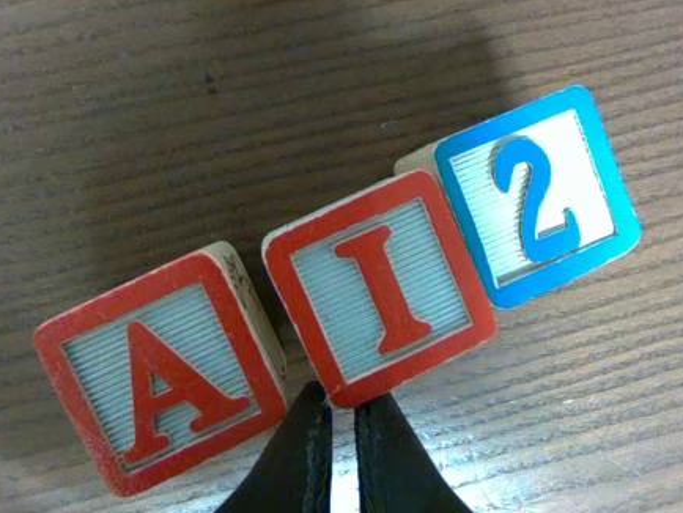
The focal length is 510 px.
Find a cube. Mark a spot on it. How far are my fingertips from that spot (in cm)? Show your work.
Where the fingertips would meet: pixel (335, 412), depth ≈ 9.5 cm
Cube: pixel (527, 169), depth ≈ 8.3 cm
Forward = object depth - fingertip depth = 8.3 - 9.5 = -1.2 cm
Right of the fingertips ≈ 3.1 cm
Down from the fingertips ≈ -4.4 cm
Distance = √(forward² + right² + down²) = √((-1.2)² + 3.1² + (-4.4)²) = 5.5 cm
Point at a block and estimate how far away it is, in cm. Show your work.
Pixel: (164, 356)
Opposite edges: (128, 284), (211, 457)
Size in pixels = √((211 - 128)² + (457 - 284)²) = 192 px
Real size ≈ 2.9 cm
Depth = focal length · real size / size in pixels = 510 · 2.9 / 192 = 7.7 cm
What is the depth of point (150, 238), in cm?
10.6
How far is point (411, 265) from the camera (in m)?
0.078
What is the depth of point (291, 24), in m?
0.108
